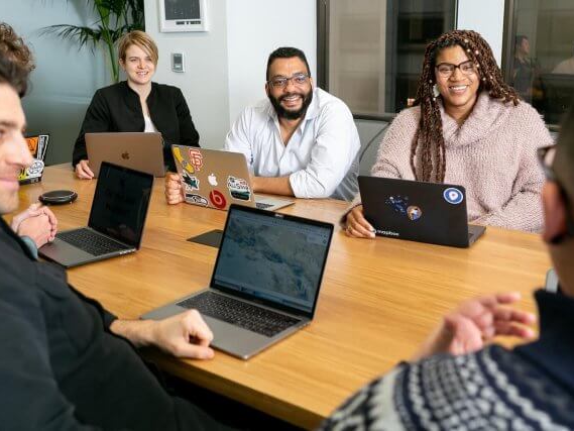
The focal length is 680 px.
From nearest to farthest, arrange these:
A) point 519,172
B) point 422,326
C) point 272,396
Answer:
point 272,396 → point 422,326 → point 519,172

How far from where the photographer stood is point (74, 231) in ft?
7.49

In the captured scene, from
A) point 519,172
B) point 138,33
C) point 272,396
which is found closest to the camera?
point 272,396

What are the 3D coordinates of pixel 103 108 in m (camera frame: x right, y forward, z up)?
(-1.01, 3.75, 0.59)

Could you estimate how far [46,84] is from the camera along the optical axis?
526cm

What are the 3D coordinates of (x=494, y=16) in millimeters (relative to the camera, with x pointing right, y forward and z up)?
(1162, 3800, 1111)

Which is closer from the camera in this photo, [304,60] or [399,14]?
[304,60]

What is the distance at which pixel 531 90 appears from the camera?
12.6 feet

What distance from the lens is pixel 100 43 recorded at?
5.55 metres

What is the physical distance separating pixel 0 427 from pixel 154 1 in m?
3.94

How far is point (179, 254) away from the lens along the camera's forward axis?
2.03 metres

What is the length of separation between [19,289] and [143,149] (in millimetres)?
1966

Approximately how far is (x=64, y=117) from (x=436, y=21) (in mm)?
3042

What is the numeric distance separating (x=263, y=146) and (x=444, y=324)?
239cm

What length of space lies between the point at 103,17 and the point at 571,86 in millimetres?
3259

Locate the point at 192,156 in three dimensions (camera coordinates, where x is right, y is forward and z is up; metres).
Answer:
(-0.35, 2.52, 0.22)

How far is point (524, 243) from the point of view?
2.05 m

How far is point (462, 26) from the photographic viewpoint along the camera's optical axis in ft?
12.9

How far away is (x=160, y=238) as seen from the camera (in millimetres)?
2207

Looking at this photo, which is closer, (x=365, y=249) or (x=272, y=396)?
(x=272, y=396)

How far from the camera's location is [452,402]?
630mm

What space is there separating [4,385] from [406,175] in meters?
1.98

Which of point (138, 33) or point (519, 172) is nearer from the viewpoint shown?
point (519, 172)
